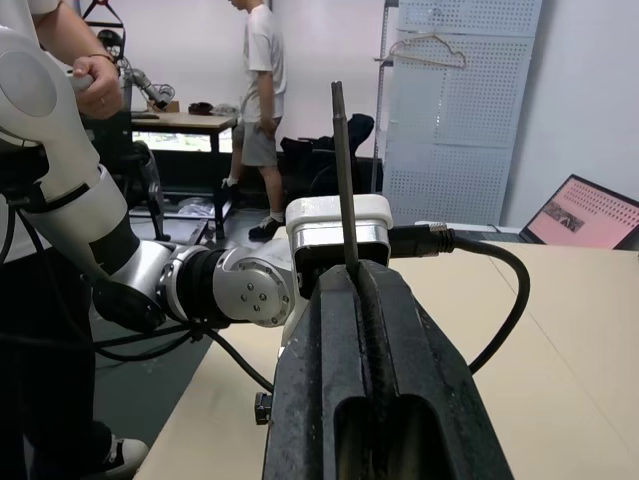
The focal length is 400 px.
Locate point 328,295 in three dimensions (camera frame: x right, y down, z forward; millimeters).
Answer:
(3, 11, 76)

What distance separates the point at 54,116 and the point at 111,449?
120.2cm

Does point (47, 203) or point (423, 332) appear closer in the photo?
point (423, 332)

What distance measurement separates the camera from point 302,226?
168 millimetres

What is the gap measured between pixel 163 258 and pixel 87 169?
99 millimetres

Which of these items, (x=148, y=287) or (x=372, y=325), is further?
(x=148, y=287)

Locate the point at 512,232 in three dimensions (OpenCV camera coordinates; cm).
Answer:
(63.4, -2.1, 125.2)

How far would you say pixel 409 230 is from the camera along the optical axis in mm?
189

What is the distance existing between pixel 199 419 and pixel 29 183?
0.719 feet

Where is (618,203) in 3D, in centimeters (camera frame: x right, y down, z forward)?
(71.9, -8.4, 92.0)

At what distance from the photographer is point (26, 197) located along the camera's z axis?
0.873 ft

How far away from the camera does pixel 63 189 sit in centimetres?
27.7

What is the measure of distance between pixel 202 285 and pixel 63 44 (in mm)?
593

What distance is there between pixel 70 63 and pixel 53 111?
0.531 m

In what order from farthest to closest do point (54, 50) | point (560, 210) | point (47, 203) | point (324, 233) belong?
point (560, 210) → point (54, 50) → point (47, 203) → point (324, 233)

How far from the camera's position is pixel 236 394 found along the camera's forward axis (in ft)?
1.134

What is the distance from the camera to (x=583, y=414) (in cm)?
36.4

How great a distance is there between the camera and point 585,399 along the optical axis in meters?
0.382

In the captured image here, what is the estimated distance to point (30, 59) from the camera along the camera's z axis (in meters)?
0.234

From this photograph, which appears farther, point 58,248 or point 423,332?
point 58,248

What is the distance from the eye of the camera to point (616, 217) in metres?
0.917

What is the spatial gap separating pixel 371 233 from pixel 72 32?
0.736 metres

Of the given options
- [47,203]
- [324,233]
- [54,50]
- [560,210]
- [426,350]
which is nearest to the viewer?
[426,350]
